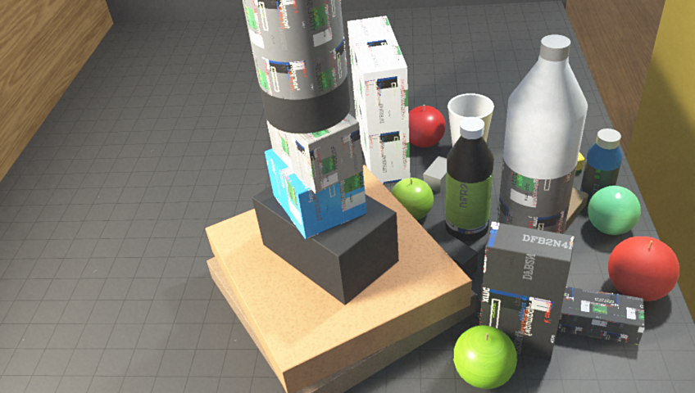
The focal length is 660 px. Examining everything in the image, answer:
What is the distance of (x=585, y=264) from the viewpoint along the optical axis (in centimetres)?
87.1

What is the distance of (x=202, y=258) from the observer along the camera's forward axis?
3.083 feet

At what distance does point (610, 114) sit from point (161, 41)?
168.9cm

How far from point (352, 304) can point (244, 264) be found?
153 millimetres

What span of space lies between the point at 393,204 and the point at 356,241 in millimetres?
173

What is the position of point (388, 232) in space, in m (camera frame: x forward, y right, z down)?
(0.745, 0.047, 0.041)

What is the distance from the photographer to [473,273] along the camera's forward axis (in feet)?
2.871

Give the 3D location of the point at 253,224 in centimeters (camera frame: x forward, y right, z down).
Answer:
(86.3, -12.4, 3.7)

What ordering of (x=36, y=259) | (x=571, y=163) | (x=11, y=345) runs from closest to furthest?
(x=571, y=163)
(x=11, y=345)
(x=36, y=259)

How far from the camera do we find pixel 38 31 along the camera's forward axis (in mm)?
1244

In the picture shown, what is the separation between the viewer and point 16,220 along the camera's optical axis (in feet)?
3.405

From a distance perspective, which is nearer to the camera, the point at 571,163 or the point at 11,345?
the point at 571,163

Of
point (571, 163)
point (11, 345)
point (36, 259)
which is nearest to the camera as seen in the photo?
point (571, 163)

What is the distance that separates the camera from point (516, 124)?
74.6cm

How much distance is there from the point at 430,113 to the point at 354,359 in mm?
466

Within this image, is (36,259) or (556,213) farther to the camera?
(36,259)

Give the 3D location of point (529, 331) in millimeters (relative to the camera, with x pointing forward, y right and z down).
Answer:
(742, 206, 153)

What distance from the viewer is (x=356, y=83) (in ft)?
3.386

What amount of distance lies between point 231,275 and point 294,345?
13.6 centimetres

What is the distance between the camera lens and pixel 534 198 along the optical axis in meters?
0.793

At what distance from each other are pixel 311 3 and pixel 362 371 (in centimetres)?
41.7

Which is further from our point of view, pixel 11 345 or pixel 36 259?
pixel 36 259

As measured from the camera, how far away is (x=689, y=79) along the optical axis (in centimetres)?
133.5
